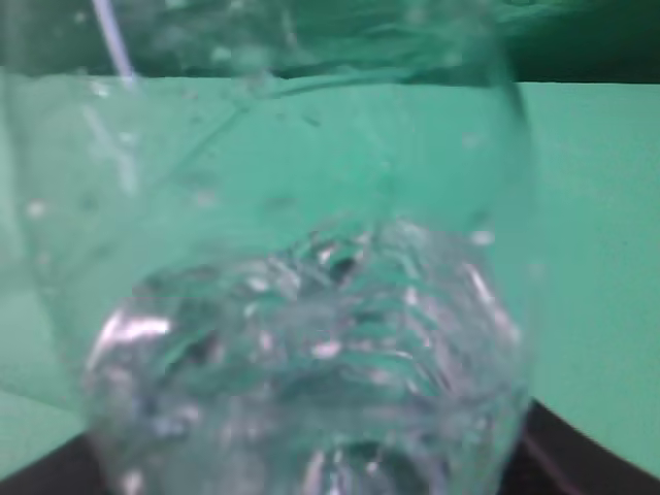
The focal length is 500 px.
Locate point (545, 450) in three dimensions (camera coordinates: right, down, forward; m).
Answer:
(0.031, 0.033, 0.075)

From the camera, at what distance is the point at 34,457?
0.190m

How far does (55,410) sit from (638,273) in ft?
0.837

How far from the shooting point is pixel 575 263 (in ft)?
0.781

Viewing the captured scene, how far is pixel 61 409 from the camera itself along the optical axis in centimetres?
20.6

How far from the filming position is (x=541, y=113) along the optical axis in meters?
0.368

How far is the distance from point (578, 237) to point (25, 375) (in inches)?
10.41

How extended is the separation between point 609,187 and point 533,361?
5.38 inches

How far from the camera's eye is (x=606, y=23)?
0.380 m

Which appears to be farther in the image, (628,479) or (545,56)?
(545,56)

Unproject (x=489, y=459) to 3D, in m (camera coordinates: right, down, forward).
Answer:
(0.029, 0.043, 0.094)

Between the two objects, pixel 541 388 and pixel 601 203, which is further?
pixel 601 203

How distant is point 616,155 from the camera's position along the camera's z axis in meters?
0.309

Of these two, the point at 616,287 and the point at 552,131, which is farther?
the point at 552,131

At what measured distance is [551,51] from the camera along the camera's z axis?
404 mm

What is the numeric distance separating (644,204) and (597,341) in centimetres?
10.5

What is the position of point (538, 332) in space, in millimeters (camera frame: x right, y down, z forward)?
(85, 43, 209)

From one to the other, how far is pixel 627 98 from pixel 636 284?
0.668 ft

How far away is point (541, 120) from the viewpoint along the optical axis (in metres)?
0.360

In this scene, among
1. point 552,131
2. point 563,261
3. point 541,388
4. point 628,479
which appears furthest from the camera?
point 552,131

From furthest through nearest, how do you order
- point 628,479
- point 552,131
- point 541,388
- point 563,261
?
point 552,131, point 563,261, point 541,388, point 628,479

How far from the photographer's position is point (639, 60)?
39.1cm

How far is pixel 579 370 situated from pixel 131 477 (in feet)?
0.557
